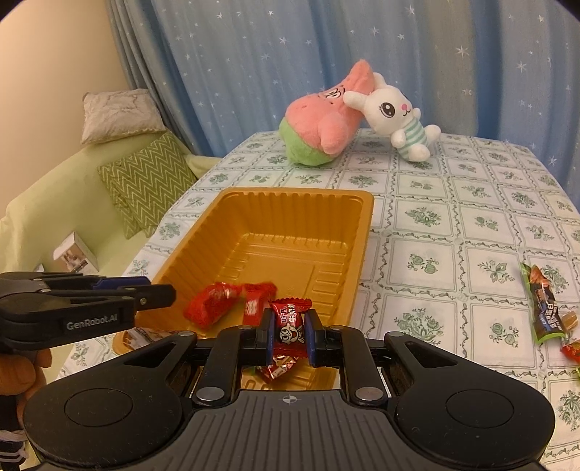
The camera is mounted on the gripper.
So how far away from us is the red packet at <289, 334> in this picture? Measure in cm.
Roughly 12.8cm.
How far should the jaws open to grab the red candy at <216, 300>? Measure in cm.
About 3.6cm.
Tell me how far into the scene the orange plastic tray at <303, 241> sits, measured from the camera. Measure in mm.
Roughly 372mm.
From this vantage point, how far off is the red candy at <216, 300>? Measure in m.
Maybe 0.284m.
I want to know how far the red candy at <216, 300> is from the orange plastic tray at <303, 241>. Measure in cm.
Around 14.8cm, point to point.
